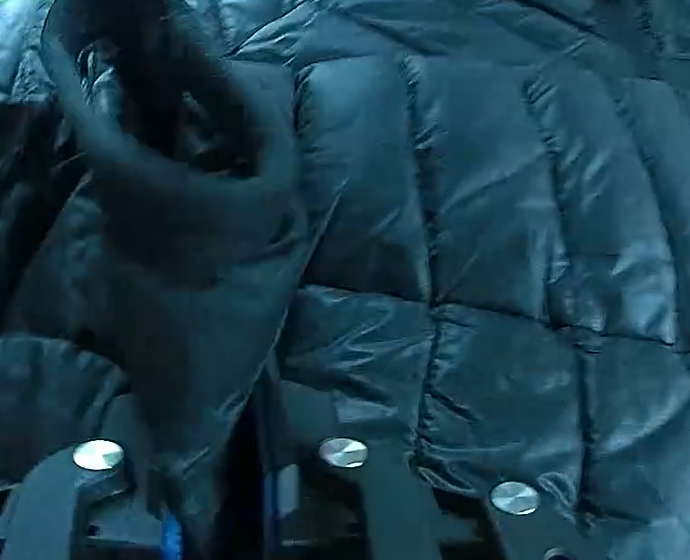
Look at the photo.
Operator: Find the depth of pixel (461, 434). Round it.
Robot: 4in
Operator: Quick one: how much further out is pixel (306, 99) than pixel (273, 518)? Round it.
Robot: 3in
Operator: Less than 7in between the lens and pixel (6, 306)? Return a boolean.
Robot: true
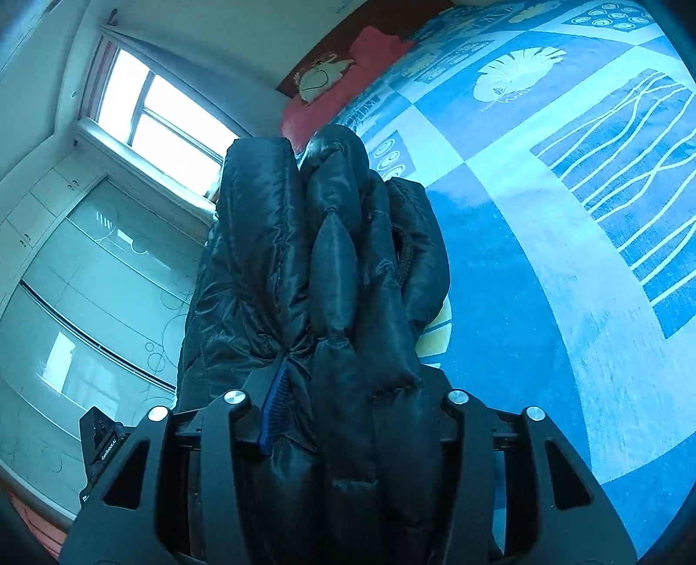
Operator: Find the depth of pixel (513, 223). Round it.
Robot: 5in
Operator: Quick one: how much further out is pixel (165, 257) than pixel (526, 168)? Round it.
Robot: 74in
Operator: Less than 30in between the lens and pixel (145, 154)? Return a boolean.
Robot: false
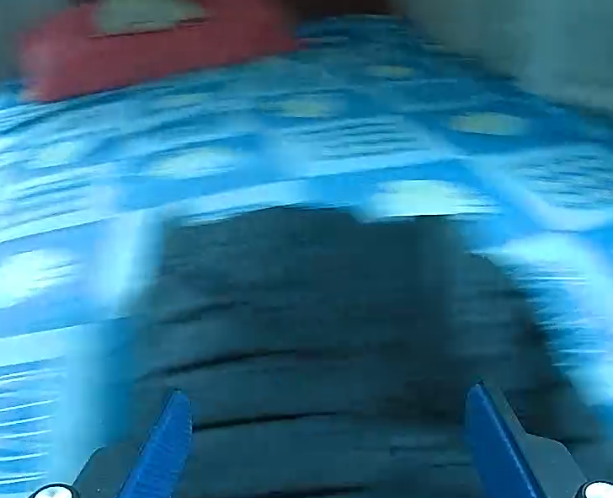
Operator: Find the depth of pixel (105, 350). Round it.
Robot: 17in
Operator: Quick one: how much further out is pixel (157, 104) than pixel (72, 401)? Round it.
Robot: 28in
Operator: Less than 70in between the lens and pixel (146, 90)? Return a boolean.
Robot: true
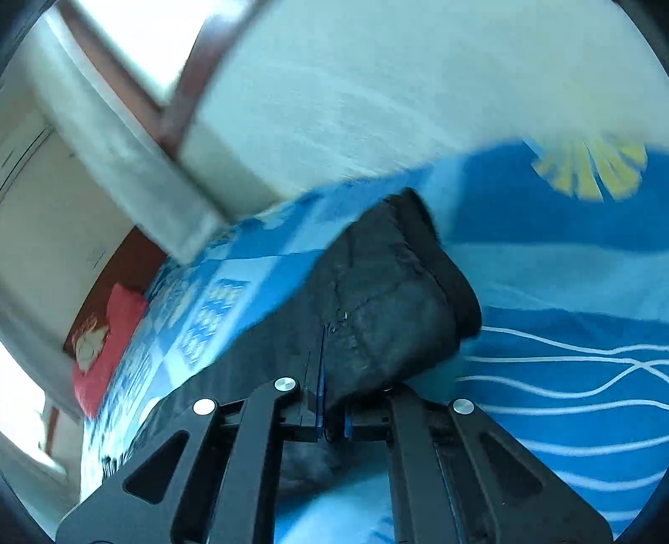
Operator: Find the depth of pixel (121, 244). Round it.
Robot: 49in
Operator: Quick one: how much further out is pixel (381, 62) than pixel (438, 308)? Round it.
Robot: 4in
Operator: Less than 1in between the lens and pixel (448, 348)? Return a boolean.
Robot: false
